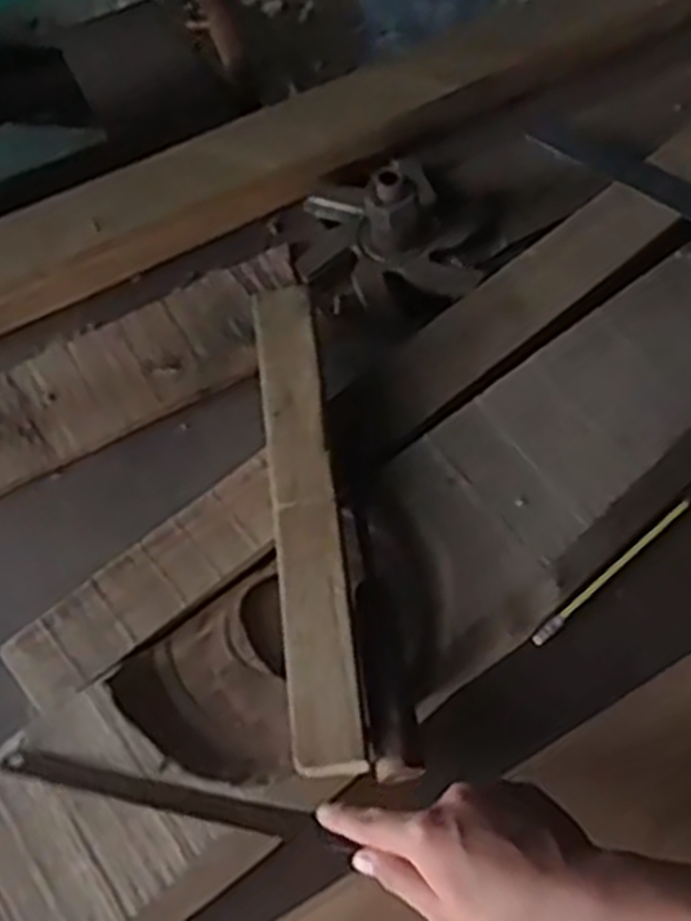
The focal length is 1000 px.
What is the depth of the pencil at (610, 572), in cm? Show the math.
Opposite edges: (533, 644), (690, 499)
True span parallel to the image plane ≈ 13.4 cm
Apparent span = √((690 − 533)² + (644 − 499)²) = 214 px
Depth = focal length × true span ÷ apparent span = 1000 × 13.4 ÷ 214 = 62.6 cm
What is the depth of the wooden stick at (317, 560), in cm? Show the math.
Opposite edges: (288, 286), (333, 778)
True span parallel to the image plane ≈ 29.3 cm
Apparent span = √((333 − 288)² + (778 − 286)²) = 494 px
Depth = focal length × true span ÷ apparent span = 1000 × 29.3 ÷ 494 = 59.3 cm
